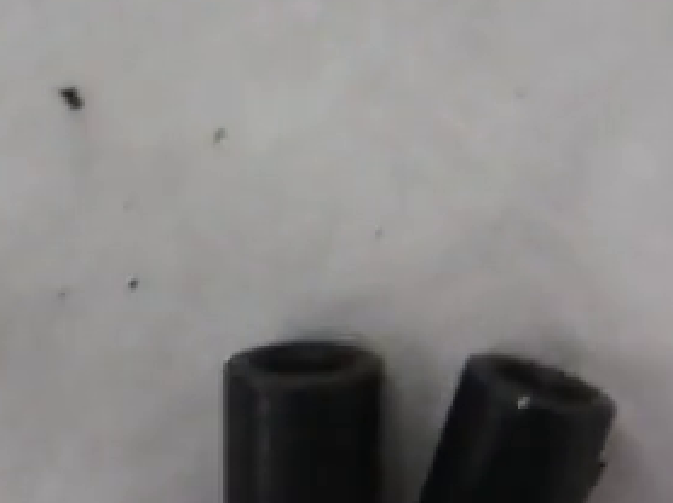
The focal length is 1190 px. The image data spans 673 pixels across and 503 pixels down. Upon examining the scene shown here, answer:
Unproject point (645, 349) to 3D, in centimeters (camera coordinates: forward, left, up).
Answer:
(13.6, -3.6, -1.2)

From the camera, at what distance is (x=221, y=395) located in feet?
0.468

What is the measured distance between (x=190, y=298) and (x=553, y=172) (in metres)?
0.045

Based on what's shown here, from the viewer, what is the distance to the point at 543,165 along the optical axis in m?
0.134

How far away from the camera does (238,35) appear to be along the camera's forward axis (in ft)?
0.446

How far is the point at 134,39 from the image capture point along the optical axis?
137 millimetres

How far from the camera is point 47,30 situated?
138 millimetres

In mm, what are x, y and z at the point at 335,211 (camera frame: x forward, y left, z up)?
(138, 0, 5)

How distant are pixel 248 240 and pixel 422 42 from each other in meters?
0.030

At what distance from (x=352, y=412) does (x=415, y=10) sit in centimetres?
4.5

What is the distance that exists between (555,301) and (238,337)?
3.8 centimetres

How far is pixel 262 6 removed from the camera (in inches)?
5.32

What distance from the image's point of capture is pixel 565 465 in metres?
0.126

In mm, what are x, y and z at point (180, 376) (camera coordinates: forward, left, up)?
(143, 19, -15)

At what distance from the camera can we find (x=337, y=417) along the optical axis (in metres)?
0.127

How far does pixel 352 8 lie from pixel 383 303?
0.034m

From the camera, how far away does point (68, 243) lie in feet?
0.465
